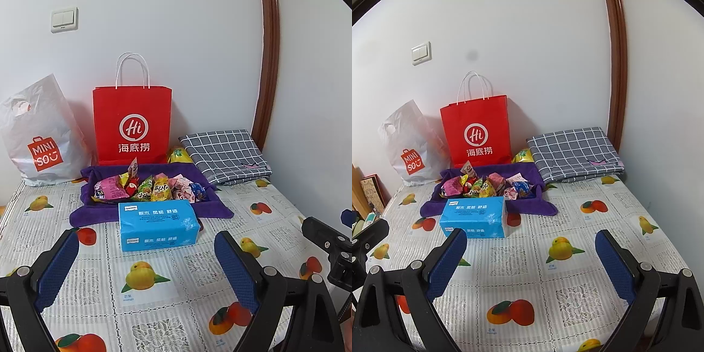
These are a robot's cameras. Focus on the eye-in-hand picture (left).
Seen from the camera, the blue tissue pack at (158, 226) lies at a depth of 33.3 cm.
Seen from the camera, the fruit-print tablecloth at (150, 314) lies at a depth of 23.2 cm.
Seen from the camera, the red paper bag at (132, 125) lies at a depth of 51.4 cm.
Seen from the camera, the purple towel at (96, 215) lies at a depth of 37.5 cm.
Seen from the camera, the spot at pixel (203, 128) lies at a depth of 72.9 cm.
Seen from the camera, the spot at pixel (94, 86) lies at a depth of 50.7 cm.
